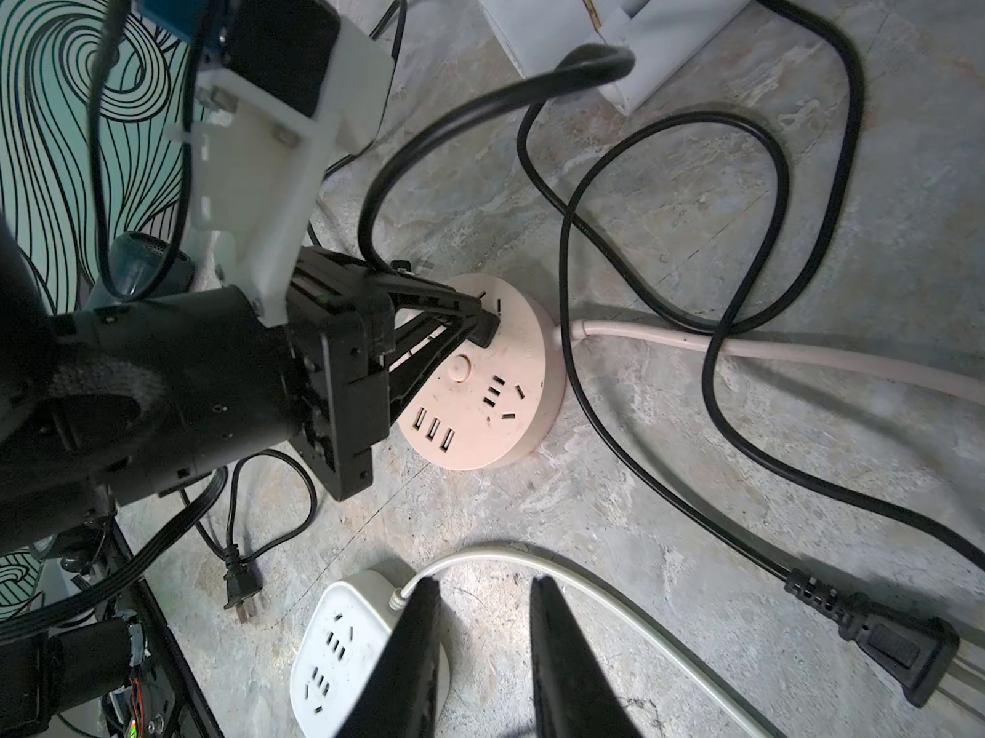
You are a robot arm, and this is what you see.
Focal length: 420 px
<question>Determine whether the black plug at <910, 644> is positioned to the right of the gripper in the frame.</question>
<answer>Yes.</answer>
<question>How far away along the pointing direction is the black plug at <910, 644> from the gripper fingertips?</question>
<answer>About 0.028 m.</answer>
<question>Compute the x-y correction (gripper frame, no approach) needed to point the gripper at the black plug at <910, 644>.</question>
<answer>0.153 m to the right; 0.060 m down.</answer>
